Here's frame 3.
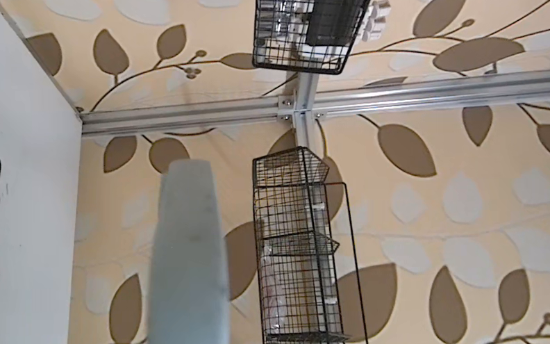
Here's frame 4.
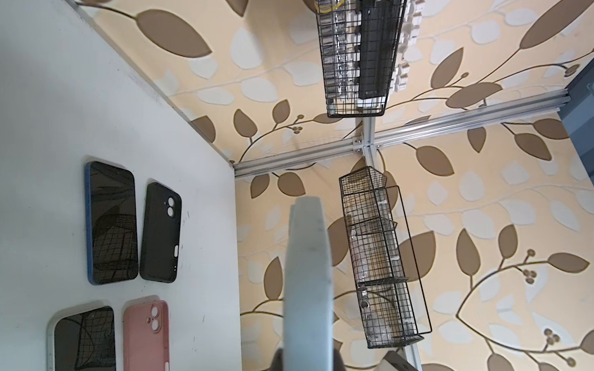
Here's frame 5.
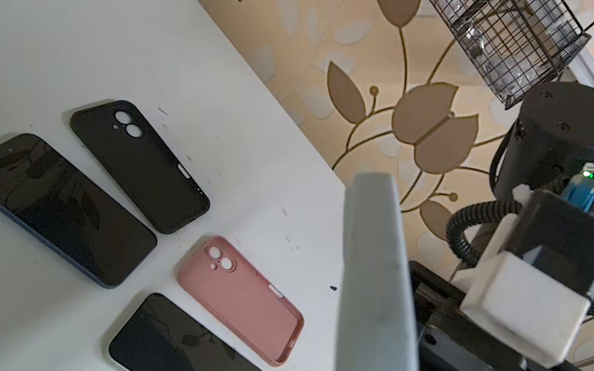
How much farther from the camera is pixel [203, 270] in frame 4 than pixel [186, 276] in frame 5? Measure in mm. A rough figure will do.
120mm
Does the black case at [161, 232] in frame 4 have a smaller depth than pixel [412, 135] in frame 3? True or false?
true
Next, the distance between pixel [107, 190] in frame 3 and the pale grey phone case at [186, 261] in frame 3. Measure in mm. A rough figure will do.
825mm
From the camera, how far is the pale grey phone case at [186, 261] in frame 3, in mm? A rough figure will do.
65mm
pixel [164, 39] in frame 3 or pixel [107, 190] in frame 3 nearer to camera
pixel [164, 39] in frame 3
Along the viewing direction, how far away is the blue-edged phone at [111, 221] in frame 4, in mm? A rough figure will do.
375mm
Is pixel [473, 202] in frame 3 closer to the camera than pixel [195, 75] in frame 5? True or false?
false
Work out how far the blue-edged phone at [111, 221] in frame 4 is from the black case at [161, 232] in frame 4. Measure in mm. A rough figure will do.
99mm
